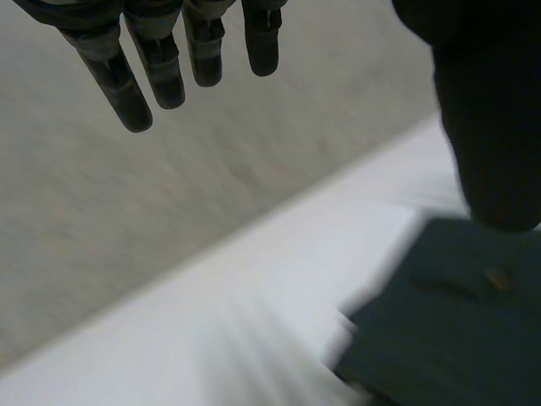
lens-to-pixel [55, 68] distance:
52.8 centimetres
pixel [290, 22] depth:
65.6 centimetres
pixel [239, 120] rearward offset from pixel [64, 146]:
10.3 centimetres
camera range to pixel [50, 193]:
55.6 centimetres
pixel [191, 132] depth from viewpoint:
62.4 centimetres
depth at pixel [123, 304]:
61.6 centimetres
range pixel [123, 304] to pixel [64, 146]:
28.5 centimetres
